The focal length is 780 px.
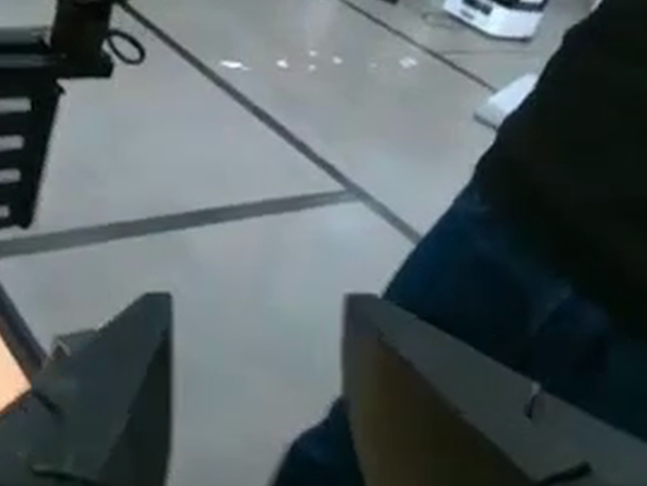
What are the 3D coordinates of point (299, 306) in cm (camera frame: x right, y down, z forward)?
(-7.2, 16.7, 209.2)

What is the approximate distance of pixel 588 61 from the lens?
69.5 cm

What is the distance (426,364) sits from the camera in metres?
0.083

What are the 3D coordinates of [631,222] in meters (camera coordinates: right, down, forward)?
(0.242, -0.018, 0.673)

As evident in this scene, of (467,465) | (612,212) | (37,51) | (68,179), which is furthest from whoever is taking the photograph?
(68,179)

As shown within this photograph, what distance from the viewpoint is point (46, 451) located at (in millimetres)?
62

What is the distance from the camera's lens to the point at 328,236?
8.032 feet

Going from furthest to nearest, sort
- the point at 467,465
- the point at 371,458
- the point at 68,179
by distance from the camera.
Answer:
1. the point at 68,179
2. the point at 371,458
3. the point at 467,465

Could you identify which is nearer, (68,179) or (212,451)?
(212,451)

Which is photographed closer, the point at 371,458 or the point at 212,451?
the point at 371,458

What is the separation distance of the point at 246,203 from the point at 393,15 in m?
2.945

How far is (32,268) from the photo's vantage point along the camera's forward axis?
71.77 inches

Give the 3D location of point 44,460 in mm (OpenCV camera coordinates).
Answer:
(-22, 18, 61)

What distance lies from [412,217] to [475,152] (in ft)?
2.748

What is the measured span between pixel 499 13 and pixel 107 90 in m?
3.119

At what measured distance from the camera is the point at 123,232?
2.081m

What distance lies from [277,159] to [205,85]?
57.2 centimetres

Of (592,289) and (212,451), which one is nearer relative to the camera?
(592,289)

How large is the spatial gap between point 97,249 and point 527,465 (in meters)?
2.009

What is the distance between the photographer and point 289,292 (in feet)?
6.988

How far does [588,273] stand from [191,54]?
2.912 m

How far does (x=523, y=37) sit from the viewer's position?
5.307 metres

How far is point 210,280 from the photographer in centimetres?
204.8
